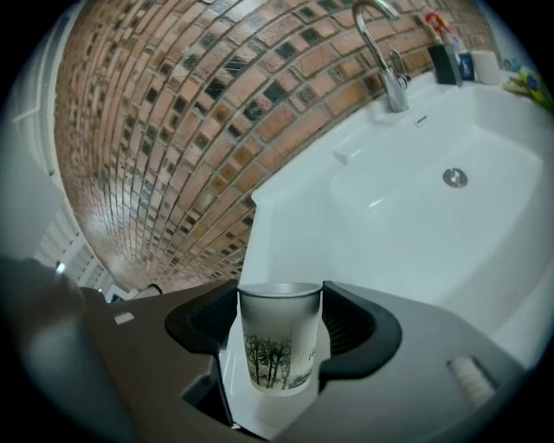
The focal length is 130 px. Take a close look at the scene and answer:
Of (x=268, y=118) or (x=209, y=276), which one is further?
(x=209, y=276)

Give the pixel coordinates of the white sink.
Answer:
(486,243)

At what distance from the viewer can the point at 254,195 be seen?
423mm

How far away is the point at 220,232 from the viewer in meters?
0.570

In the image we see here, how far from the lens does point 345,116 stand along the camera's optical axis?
0.276 m

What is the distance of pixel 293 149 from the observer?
0.345m

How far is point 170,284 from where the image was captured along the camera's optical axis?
46.50 inches

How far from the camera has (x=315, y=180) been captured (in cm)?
29.7

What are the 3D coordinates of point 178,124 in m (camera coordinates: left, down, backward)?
(0.295, -0.280, -0.280)

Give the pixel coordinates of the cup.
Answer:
(278,346)

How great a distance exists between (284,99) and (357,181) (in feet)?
0.880

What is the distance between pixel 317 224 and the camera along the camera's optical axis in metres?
0.227

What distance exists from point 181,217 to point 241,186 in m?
0.350

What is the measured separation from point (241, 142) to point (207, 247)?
22.14 inches

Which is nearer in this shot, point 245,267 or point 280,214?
point 245,267

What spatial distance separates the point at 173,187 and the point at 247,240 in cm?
39.0

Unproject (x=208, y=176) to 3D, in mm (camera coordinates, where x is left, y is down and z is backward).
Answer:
(235, -142, -396)

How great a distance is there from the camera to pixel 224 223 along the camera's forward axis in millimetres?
533

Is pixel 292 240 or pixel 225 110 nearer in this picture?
pixel 292 240
